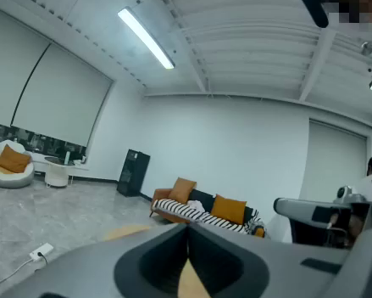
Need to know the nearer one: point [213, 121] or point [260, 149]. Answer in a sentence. The nearer one is point [260, 149].
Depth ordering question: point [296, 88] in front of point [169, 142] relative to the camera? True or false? True
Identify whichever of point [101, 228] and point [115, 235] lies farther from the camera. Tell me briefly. point [101, 228]
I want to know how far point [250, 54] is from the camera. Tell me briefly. 1.62 meters.
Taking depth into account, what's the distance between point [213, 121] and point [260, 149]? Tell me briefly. ~1.08 meters
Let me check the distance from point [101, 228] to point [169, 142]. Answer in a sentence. That's roughly 2.12 meters.
